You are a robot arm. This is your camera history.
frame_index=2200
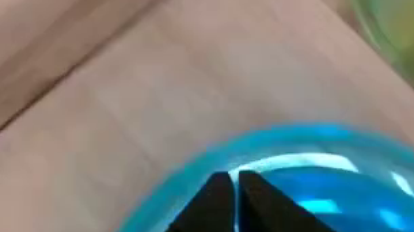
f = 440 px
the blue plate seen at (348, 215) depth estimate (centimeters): 16.6
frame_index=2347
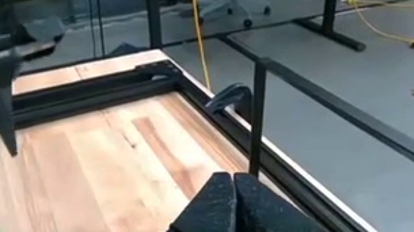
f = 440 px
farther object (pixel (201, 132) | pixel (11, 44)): pixel (201, 132)
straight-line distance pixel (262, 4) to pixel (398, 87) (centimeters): 150.9
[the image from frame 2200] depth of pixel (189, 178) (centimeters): 17.8
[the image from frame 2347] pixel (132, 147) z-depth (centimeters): 56.1
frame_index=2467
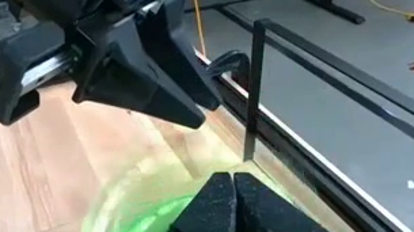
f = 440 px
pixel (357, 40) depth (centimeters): 282.4
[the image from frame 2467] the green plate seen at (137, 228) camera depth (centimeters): 31.0
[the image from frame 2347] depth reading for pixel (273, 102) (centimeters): 249.9
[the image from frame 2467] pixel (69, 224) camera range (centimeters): 39.6
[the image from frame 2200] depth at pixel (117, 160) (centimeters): 18.2
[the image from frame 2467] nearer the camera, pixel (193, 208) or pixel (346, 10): pixel (193, 208)
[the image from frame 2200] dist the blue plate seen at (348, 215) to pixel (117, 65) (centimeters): 11.1
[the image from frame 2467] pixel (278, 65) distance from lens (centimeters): 256.8
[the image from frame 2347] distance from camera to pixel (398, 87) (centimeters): 260.0
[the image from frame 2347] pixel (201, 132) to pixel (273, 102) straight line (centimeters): 195.0
